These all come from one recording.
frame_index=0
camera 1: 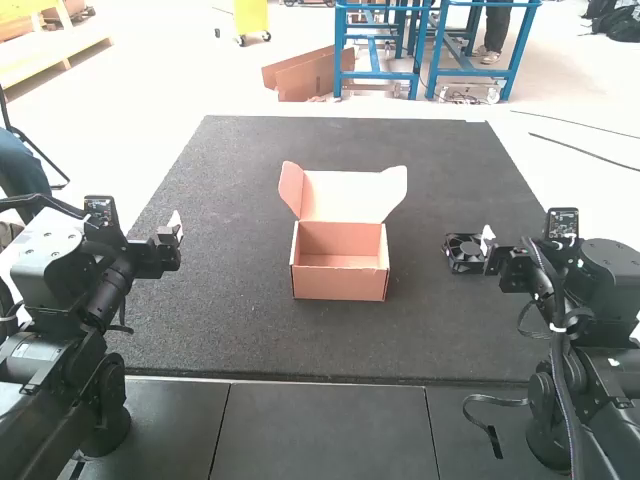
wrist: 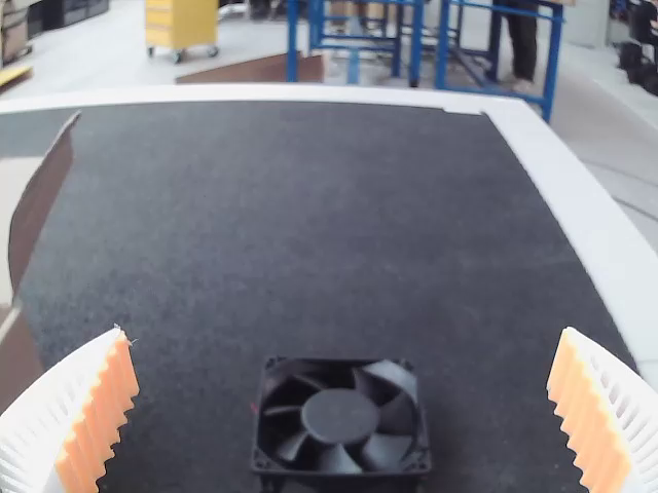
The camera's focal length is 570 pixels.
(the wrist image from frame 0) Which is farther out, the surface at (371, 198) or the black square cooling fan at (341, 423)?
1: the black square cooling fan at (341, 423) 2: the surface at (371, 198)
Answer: 2
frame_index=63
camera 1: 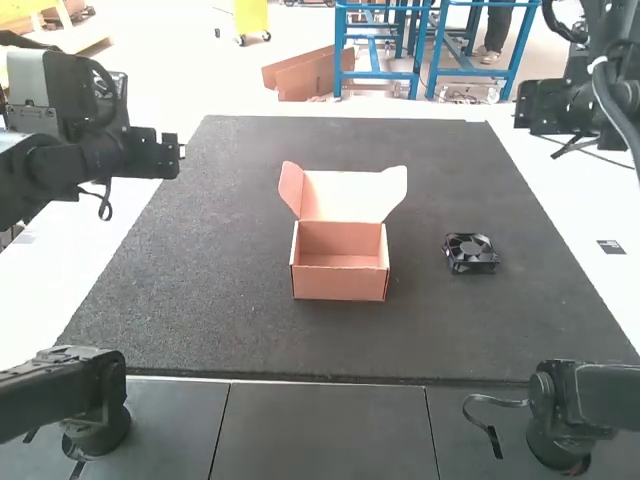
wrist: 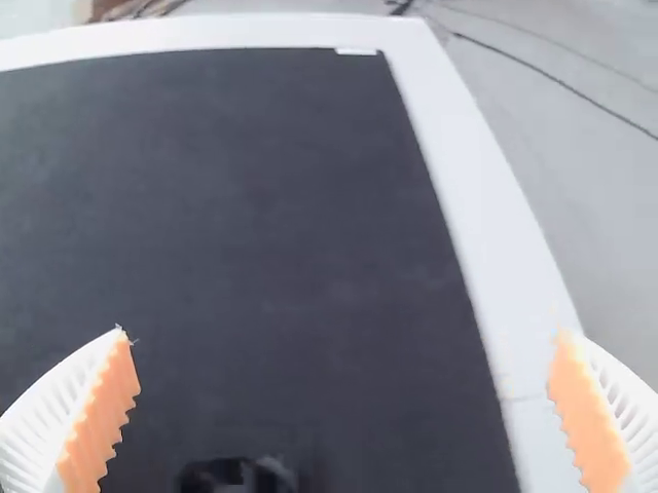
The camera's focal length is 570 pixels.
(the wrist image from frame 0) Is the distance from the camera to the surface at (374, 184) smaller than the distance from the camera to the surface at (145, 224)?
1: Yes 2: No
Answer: 2
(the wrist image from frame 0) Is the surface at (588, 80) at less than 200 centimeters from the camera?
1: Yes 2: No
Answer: 2
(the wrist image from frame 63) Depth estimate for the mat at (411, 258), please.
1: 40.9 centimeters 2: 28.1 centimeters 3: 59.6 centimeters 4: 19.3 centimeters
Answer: 3
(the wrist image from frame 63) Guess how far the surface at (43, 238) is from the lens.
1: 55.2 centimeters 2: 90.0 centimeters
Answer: 1
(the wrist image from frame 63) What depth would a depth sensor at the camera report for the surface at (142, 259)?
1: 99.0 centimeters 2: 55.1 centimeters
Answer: 2
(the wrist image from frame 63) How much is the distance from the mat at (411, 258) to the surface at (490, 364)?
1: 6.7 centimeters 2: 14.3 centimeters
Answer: 2
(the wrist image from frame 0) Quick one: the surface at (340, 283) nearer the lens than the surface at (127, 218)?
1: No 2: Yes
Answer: 2
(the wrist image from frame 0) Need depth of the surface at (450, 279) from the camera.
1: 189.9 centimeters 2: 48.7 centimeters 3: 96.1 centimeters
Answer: 2
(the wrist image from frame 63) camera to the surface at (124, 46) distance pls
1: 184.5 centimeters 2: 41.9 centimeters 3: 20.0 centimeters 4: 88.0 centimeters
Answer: 4
